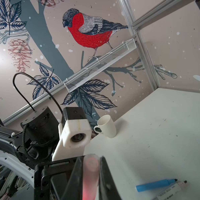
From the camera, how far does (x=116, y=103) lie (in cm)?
80.0

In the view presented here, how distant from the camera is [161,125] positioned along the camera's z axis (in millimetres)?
541

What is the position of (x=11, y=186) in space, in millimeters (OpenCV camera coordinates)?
(-566, 514, 674)

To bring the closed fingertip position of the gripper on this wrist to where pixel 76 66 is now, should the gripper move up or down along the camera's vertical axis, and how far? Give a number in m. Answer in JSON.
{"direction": "up", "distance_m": 0.236}

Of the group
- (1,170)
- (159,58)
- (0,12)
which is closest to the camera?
(0,12)

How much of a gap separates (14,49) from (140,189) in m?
0.782

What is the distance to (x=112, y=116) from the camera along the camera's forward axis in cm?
80.9

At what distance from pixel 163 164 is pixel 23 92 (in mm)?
712

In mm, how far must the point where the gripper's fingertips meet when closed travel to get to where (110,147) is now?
517

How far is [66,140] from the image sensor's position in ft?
0.445

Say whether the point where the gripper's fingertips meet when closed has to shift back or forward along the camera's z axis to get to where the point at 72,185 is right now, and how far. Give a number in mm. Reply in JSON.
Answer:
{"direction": "back", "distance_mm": 30}

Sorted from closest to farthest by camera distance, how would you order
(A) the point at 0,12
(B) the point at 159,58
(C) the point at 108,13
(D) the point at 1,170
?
(A) the point at 0,12 < (C) the point at 108,13 < (B) the point at 159,58 < (D) the point at 1,170

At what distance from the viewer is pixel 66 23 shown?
60.2cm

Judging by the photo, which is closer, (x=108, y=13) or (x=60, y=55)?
(x=60, y=55)

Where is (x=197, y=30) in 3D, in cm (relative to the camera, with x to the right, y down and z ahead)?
(39.8, -27.0, 49.8)

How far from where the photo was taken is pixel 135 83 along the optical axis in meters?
0.819

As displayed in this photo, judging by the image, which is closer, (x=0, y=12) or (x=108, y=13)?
(x=0, y=12)

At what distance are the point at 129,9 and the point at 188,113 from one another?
0.609 metres

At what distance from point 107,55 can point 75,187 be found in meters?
0.658

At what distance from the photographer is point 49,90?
639 mm

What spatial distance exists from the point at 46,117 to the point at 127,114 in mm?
592

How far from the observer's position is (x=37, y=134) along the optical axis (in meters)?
0.207

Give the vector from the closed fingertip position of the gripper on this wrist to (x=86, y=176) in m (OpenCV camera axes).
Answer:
(-0.002, 0.001, -0.016)

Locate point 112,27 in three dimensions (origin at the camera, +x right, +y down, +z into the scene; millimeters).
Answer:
(73, -415, 691)

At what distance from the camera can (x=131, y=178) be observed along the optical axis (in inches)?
16.31

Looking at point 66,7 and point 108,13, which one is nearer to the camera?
point 66,7

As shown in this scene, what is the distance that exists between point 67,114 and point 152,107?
0.620 metres
